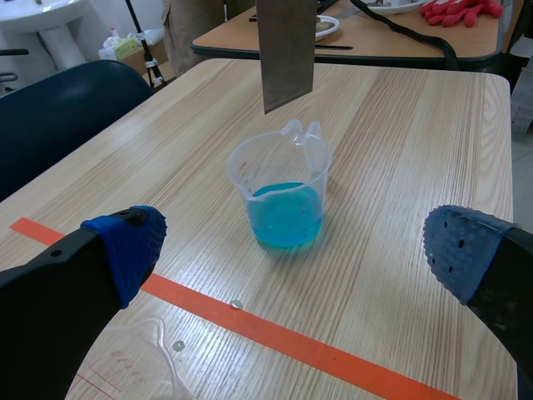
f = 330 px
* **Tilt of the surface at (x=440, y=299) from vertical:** 90 deg
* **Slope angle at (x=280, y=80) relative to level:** 85 deg
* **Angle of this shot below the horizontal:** 43 deg
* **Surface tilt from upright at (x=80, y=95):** 41 deg
